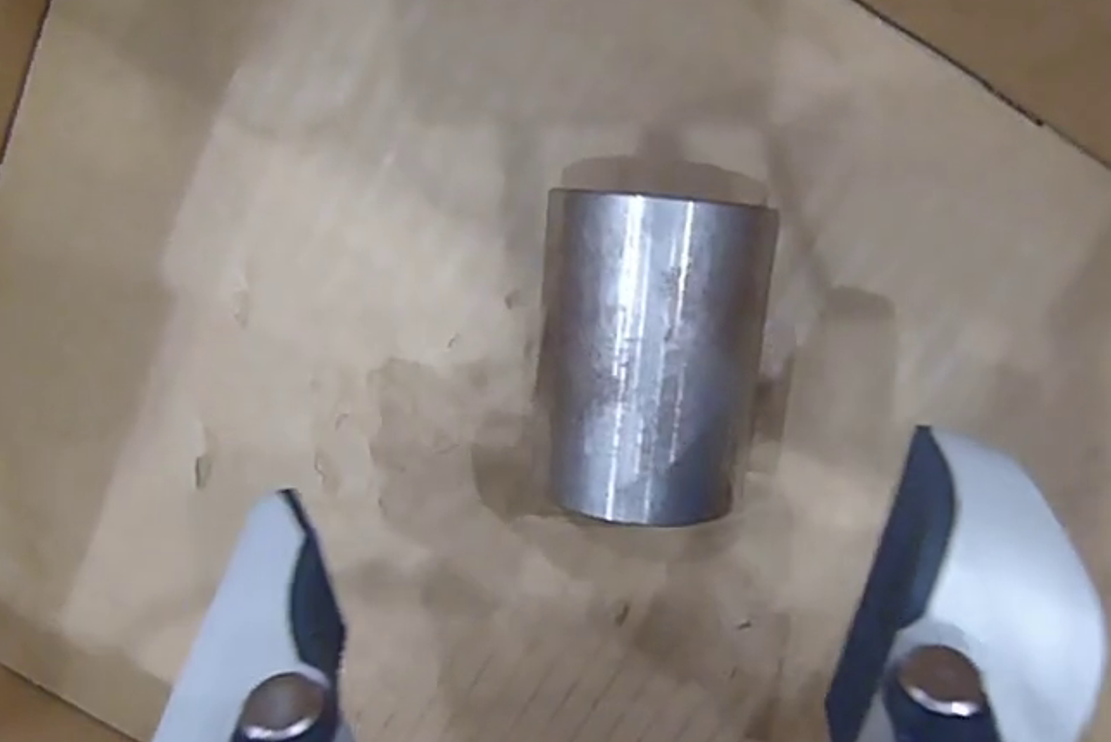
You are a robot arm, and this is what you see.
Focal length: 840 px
What would the smooth dull metal cylinder measure tip to tip? [cm]
=> I'd guess 6.7 cm.
What's the camera's distance to the smooth dull metal cylinder? [cm]
=> Approximately 13.2 cm.
2.4 cm: is the smooth dull metal cylinder wider than that?
=> Yep.
